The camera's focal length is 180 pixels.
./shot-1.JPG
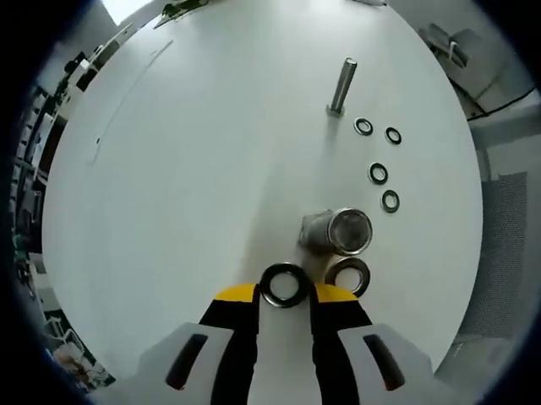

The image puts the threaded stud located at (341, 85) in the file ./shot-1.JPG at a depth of 0.109 m.
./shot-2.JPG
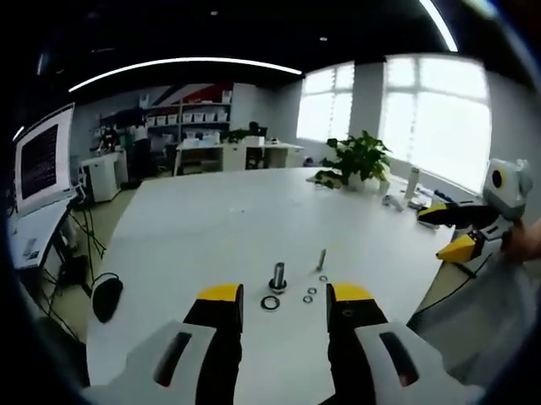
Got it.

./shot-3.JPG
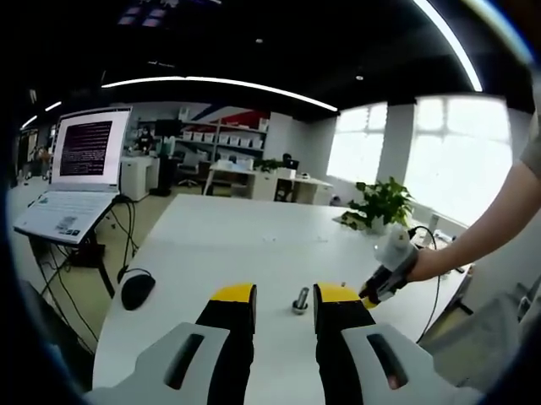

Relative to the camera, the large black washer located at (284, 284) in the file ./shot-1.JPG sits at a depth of 0.125 m.
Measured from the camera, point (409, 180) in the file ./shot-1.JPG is 0.135 m away.
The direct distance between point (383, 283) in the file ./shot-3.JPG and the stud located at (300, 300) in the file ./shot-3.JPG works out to 0.179 m.
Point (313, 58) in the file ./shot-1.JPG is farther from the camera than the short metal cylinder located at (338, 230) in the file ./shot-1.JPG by 0.097 m.
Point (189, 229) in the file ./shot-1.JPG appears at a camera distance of 0.134 m.
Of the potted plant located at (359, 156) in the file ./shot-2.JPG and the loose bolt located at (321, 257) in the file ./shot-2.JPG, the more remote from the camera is the potted plant.
